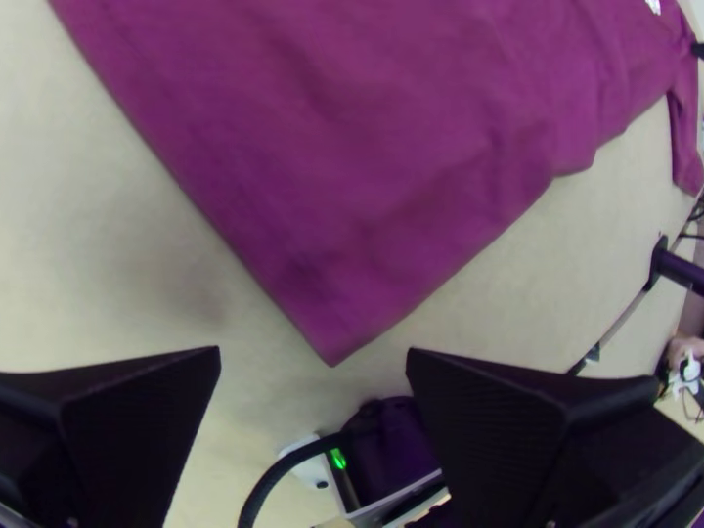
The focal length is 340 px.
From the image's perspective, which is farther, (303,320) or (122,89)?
(303,320)

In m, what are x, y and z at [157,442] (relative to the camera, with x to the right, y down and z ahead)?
(-0.046, 0.044, 0.064)

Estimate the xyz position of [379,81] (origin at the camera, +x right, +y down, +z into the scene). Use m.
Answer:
(0.012, -0.070, 0.116)

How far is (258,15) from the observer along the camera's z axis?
0.09m

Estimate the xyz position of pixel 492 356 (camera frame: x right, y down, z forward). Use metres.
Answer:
(0.088, 0.056, 0.190)

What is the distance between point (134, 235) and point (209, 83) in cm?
6.2

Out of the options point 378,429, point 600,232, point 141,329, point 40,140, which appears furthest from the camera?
point 600,232

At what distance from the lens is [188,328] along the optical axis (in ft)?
0.41

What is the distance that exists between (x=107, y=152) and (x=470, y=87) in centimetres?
14.8

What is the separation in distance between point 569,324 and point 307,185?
0.22 metres

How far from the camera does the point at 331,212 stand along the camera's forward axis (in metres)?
0.13

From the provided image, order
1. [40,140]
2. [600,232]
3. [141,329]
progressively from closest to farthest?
1. [40,140]
2. [141,329]
3. [600,232]

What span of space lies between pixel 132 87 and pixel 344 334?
0.13 meters

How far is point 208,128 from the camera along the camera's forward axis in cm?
10.3

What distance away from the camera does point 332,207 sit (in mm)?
126

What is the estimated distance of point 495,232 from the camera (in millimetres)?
157

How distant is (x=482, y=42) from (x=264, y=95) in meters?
0.10

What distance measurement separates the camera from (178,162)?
10.3 cm

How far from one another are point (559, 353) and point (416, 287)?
0.17 m

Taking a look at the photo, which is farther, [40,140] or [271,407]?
[271,407]

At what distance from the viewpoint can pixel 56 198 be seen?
8.9cm

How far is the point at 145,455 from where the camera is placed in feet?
0.19

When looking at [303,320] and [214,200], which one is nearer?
[214,200]
